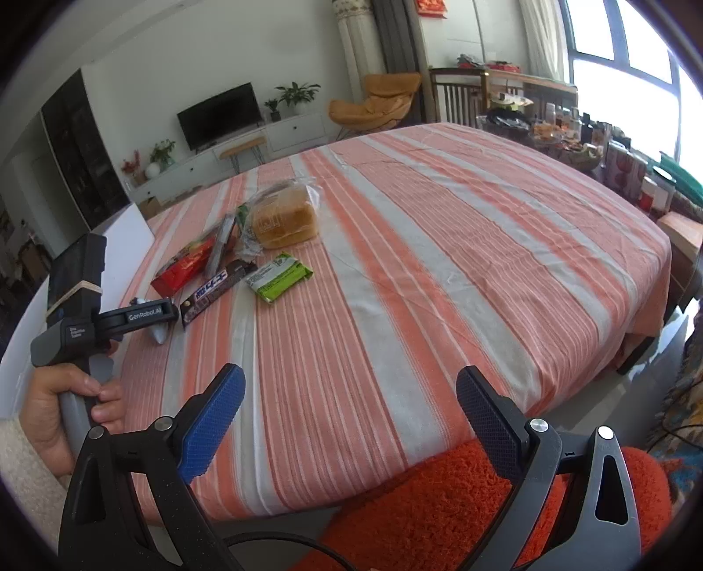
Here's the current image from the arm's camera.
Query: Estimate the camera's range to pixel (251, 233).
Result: roughly 10.9 in
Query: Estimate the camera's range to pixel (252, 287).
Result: roughly 10.2 in
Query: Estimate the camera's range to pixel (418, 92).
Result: roughly 78.9 in
